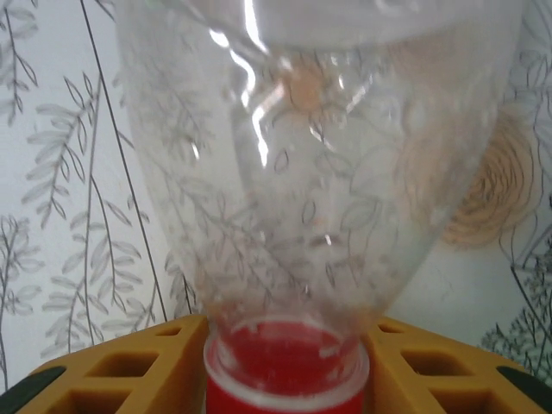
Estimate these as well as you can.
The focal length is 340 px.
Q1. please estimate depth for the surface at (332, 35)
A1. Maybe 90 mm.

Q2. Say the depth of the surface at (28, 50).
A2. Its depth is about 88 mm.

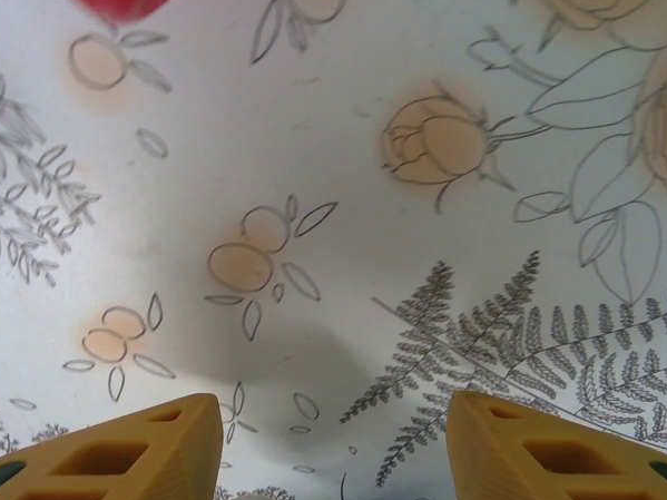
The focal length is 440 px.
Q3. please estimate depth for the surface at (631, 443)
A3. Maybe 68 mm.

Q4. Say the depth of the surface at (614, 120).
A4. Its depth is about 78 mm.

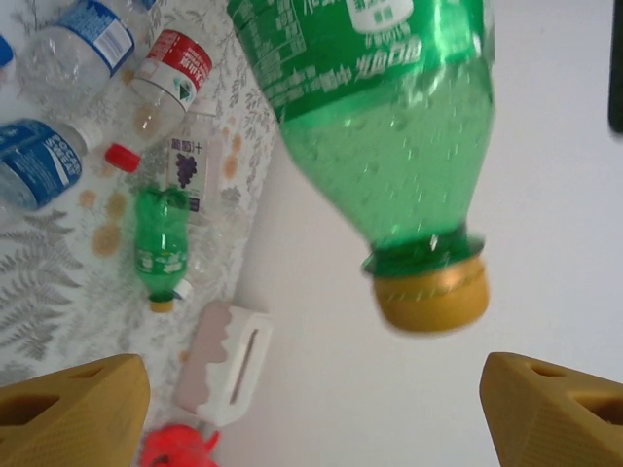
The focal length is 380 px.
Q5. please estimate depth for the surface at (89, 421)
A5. Maybe 71 mm.

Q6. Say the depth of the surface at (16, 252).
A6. Its depth is about 346 mm.

